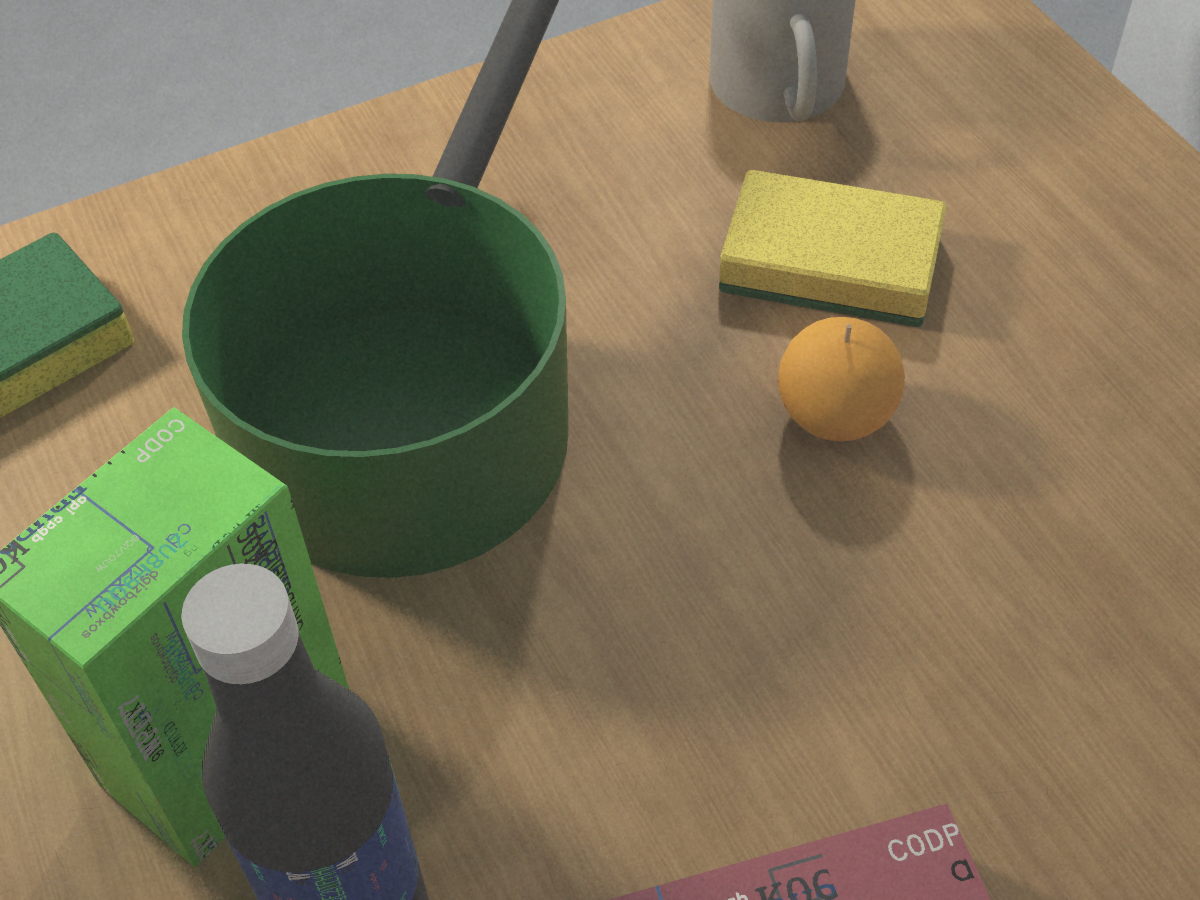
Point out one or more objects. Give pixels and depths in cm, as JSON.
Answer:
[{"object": "bottle", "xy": [293, 754], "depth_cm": 48.6}, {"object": "mug", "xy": [780, 56], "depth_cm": 87.7}]

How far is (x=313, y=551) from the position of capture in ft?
2.38

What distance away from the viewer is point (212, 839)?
2.115 feet

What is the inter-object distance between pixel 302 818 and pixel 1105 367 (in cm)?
48.3

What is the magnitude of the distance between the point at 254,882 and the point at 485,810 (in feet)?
0.44

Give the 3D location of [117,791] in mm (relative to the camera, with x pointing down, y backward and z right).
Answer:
(139, -646, -196)

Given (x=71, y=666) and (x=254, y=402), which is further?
(x=254, y=402)

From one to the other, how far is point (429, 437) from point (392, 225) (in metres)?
0.11

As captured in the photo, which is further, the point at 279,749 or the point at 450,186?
the point at 450,186

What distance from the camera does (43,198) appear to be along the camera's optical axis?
2082 mm

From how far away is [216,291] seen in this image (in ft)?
2.41

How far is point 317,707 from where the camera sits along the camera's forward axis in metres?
0.49

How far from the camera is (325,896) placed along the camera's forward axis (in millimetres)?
540

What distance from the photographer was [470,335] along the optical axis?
0.81 m

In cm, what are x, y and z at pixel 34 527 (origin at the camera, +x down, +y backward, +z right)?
(2.7, -55.1, -19.6)

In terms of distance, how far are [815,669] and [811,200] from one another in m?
0.27

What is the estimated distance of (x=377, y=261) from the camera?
0.80 meters
